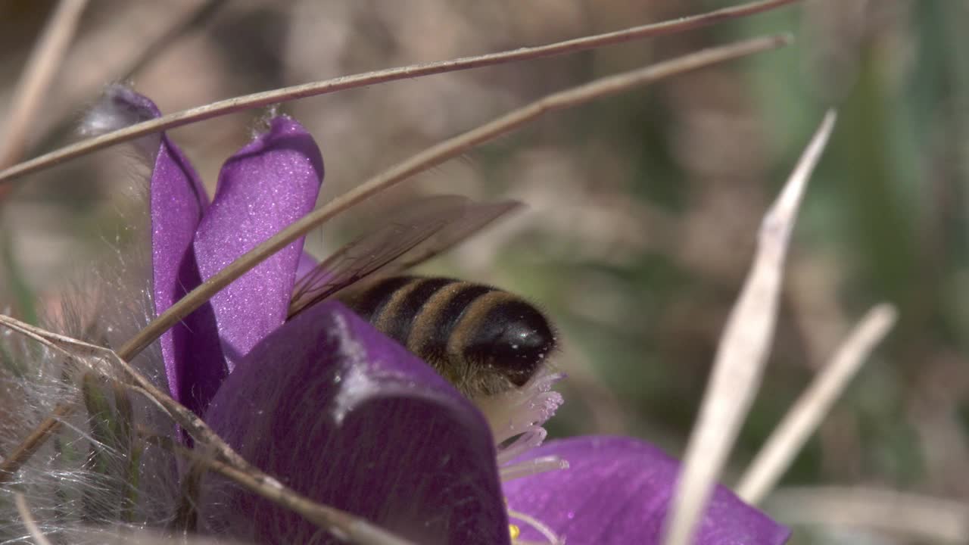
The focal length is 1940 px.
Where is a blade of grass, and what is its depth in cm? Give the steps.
Pixel: (433, 161)
Opposite edges: (118, 350), (782, 35)
Size in pixels = √((782 − 118)² + (350 − 35)²) = 735 px
Real size ≈ 1.9 cm
Distance from the camera = focal length × real size / size in pixels = 1940 × 1.9 / 735 = 5.0 cm
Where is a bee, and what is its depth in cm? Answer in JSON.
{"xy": [436, 306], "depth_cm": 5.1}
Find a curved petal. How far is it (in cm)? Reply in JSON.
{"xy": [172, 240], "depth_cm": 5.3}
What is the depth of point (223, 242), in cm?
5.4
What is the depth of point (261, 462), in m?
0.050
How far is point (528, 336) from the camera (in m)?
0.051
